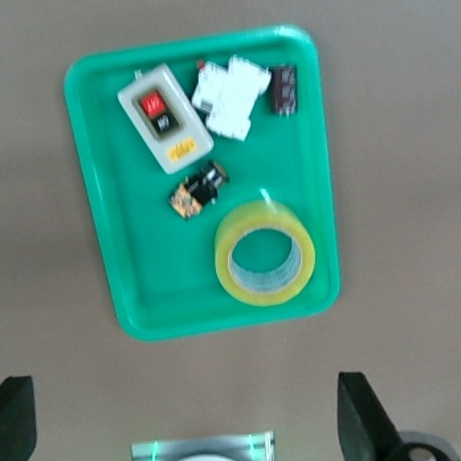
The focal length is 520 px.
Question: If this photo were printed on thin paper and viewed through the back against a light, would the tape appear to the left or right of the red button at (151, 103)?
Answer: left

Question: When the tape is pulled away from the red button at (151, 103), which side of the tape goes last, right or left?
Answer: left

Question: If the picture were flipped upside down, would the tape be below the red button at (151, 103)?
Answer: no

